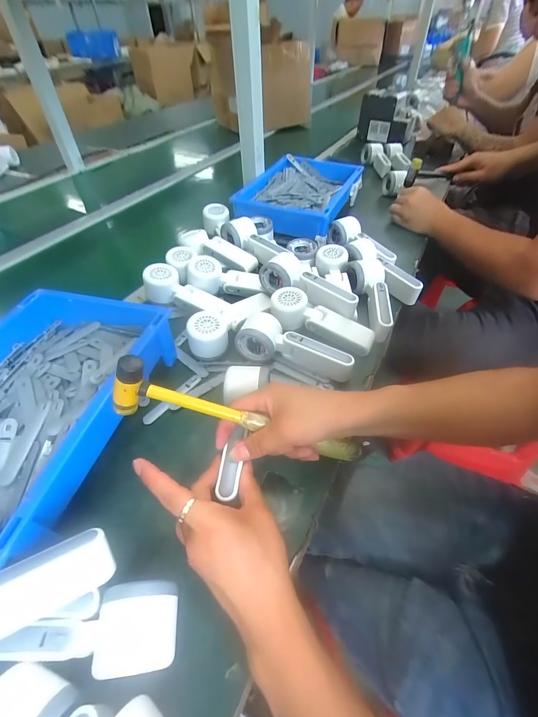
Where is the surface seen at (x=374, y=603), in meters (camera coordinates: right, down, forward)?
(0.132, 0.304, 0.398)

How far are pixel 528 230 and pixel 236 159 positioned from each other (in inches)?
42.71

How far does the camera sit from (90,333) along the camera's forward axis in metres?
0.444

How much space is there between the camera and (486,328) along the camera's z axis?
1.884 feet

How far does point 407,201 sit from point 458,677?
79.1 cm

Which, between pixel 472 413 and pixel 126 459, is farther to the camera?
pixel 126 459

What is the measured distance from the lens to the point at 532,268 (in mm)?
503

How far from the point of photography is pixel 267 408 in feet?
1.088

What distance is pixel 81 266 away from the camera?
50.84 inches

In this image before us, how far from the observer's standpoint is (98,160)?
1.156 m

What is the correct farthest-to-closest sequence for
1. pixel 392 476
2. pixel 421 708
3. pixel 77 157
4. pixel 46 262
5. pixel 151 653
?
pixel 46 262 > pixel 77 157 > pixel 392 476 > pixel 421 708 > pixel 151 653

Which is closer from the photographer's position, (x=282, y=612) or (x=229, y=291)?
(x=282, y=612)

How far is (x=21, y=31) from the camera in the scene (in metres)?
0.765

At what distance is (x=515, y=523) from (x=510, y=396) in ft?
0.588

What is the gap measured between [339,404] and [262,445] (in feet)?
0.282

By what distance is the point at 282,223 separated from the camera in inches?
25.32

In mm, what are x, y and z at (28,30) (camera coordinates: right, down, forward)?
(-576, -786, 765)

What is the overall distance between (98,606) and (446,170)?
3.355 ft

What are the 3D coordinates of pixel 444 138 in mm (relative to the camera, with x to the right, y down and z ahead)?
(611, -765, 1112)

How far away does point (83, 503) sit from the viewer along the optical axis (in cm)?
33.5

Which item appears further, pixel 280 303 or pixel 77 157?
pixel 77 157

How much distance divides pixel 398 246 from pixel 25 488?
0.746 metres

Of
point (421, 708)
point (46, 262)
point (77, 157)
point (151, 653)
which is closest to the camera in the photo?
point (151, 653)
